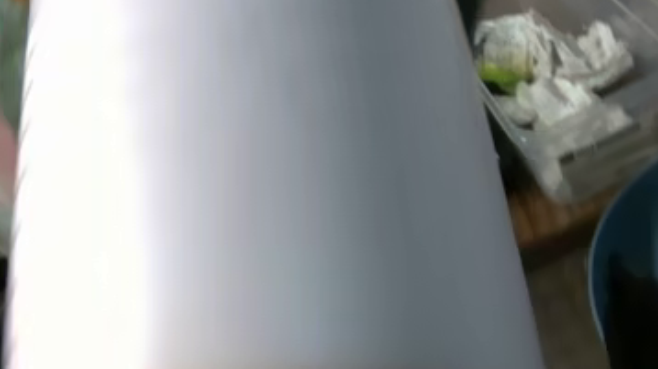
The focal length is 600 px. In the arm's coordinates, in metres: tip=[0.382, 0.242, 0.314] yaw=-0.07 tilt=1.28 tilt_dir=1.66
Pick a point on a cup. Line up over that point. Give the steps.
Cup: pixel (254, 145)
Spot straight below the gripper: (320, 324)
Error right in the picture ≈ 0.012 m, ignoring height (the point only appears left of the landing spot because of the viewpoint)
Error up in the picture ≈ 0.000 m
Picture right, in the arm's axes = (cos(yaw), sin(yaw)) = (cos(-0.07), sin(-0.07)) = (0.998, -0.070)
Picture up, in the arm's axes = (-sin(yaw), cos(yaw)) = (0.070, 0.998)
Move = error right × picture right + error up × picture up = 0.012 × (0.998, -0.070) + 0.000 × (0.070, 0.998) = (0.012, -0.001) m
Target = tip + move = (0.382, 0.242) + (0.012, -0.001) = (0.394, 0.241) m
Distance to move = √(0.012² + (-0.001)²) = 0.012 m
Already lined up (within 0.02 m)? 0.012 < 0.02, so yes
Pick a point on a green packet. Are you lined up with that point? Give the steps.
Green packet: pixel (500, 74)
Spot straight below the gripper: (320, 324)
Error right in the picture ≈ 0.022 m
Error up in the picture ≈ 0.342 m
Picture right, in the arm's axes = (cos(yaw), sin(yaw)) = (cos(-0.07), sin(-0.07)) = (0.998, -0.070)
Picture up, in the arm's axes = (-sin(yaw), cos(yaw)) = (0.070, 0.998)
Move = error right × picture right + error up × picture up = 0.022 × (0.998, -0.070) + 0.342 × (0.070, 0.998) = (0.046, 0.340) m
Target = tip + move = (0.382, 0.242) + (0.046, 0.340) = (0.428, 0.582) m
Distance to move = √(0.046² + 0.340²) = 0.343 m
Lined up (within 0.02 m)? 0.343 ≥ 0.02, so no
